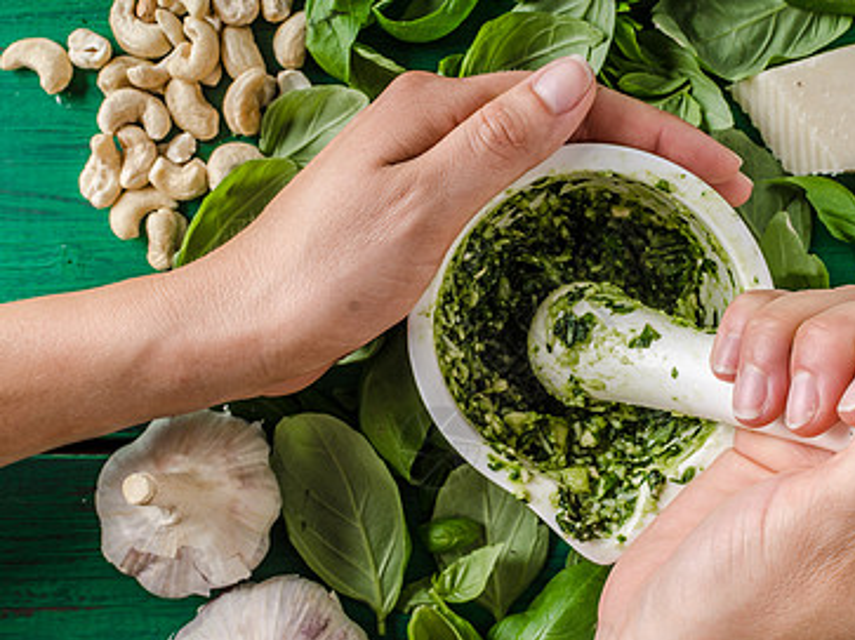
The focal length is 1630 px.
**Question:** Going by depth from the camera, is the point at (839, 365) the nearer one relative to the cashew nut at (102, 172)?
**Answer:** Yes

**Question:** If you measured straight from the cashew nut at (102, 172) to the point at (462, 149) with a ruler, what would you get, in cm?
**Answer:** About 12.8cm

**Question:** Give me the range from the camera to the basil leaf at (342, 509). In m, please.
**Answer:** About 0.475m

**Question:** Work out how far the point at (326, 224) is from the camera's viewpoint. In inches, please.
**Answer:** About 16.3in

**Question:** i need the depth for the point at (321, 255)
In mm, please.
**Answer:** About 416mm

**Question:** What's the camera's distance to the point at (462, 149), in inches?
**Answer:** About 16.0in

